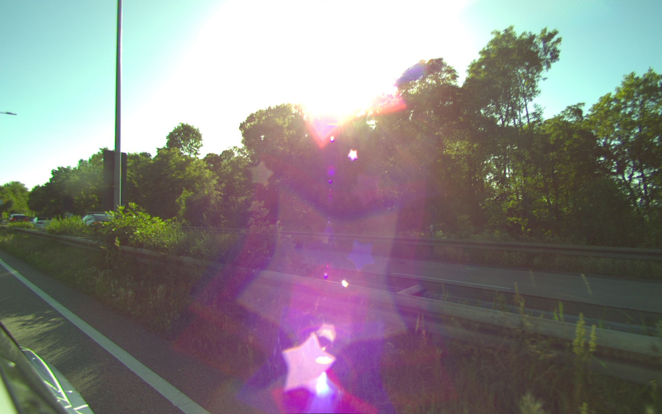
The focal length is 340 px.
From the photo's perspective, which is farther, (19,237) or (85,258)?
(19,237)

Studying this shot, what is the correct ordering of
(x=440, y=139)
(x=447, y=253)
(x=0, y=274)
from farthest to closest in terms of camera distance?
1. (x=440, y=139)
2. (x=447, y=253)
3. (x=0, y=274)

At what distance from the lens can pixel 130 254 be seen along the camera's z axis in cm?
746

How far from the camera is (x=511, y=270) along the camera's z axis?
34.4 feet

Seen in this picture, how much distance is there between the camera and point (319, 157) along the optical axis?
2026 centimetres

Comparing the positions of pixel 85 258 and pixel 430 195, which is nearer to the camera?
pixel 85 258

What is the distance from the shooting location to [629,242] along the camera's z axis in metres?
11.7

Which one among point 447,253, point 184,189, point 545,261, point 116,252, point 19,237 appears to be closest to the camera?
point 116,252

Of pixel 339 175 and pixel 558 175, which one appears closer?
pixel 339 175

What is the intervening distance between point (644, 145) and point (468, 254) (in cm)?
3894

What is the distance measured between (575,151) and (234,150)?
186ft

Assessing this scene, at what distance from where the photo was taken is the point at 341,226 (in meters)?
20.2

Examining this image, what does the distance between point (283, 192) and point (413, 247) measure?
12.8 m

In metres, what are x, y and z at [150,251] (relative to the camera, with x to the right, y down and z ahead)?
(-3.40, 0.85, 6.67)

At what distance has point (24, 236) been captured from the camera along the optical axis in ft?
55.6

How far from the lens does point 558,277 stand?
914 cm

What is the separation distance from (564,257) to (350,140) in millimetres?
12328

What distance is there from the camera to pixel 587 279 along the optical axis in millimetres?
8938

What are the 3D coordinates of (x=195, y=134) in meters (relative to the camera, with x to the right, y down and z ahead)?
(-23.99, -12.69, 63.26)

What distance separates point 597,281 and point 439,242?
513cm

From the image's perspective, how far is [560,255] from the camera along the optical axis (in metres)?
11.4

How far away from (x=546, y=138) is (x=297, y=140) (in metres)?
38.9

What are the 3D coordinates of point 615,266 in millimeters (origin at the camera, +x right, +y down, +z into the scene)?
(8119, 1663, 9642)
